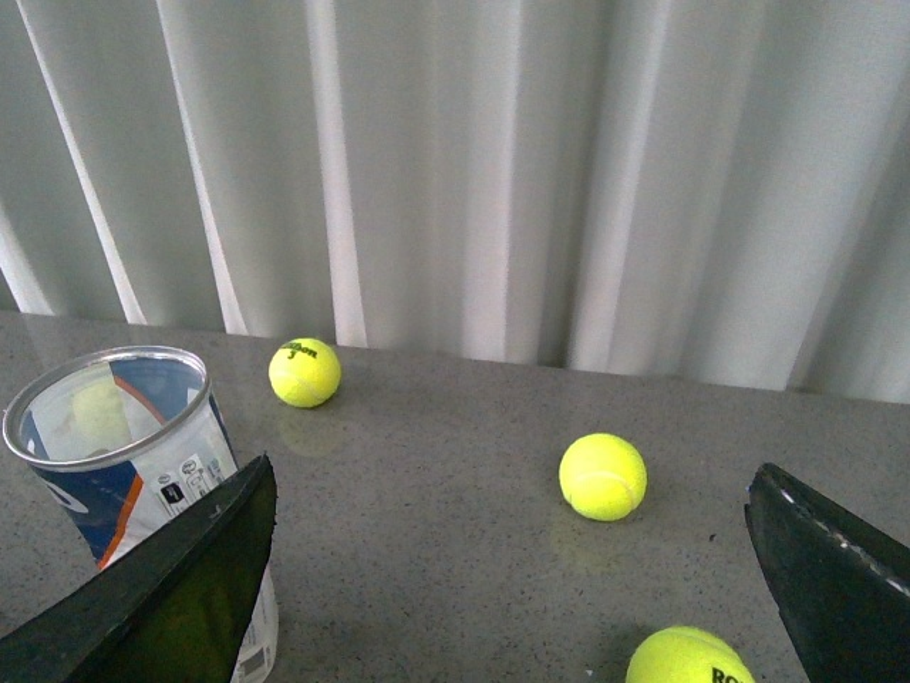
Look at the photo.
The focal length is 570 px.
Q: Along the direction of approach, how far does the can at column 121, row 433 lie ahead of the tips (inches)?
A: 5.1 in
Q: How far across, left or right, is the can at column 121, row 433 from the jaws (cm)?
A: left: 16.2 cm
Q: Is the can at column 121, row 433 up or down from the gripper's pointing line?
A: down
